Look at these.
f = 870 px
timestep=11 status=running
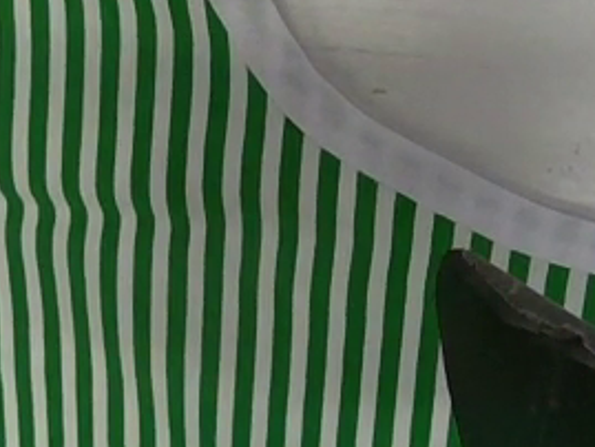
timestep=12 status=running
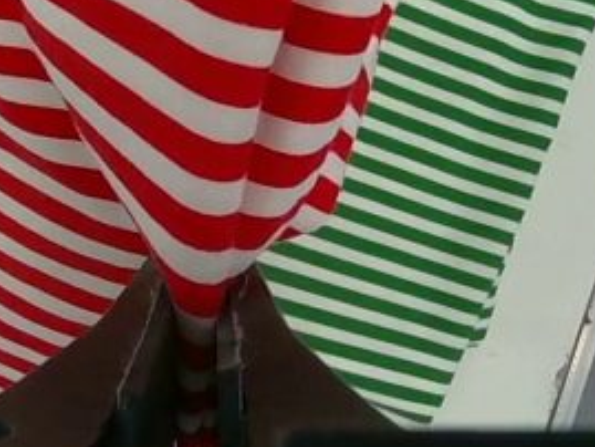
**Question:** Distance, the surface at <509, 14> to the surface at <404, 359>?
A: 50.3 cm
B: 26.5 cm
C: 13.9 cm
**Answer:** C

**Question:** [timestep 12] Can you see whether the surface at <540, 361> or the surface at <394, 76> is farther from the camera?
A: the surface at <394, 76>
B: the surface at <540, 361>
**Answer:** B

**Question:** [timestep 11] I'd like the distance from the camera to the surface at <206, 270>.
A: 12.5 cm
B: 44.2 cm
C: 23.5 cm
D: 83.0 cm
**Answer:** C

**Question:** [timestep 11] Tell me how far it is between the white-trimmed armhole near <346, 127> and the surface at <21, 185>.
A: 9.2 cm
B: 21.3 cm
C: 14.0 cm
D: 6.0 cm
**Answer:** A

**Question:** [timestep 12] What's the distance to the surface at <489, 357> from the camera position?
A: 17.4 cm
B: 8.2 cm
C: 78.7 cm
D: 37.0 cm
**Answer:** D

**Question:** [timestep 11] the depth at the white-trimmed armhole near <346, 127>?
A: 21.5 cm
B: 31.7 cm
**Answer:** A

